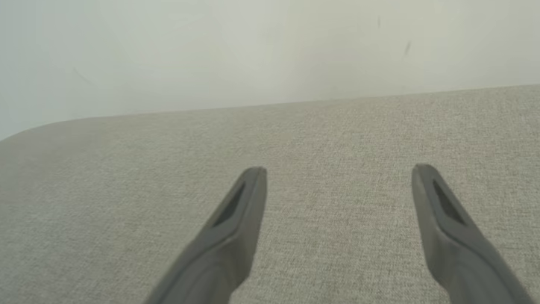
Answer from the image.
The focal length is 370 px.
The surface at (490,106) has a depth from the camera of 10.4 in.
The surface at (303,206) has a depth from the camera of 8.5 in.
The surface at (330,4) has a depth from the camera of 18.5 in.
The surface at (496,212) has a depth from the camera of 6.4 in.
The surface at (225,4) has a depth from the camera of 21.1 in.
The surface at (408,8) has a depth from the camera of 16.9 in.
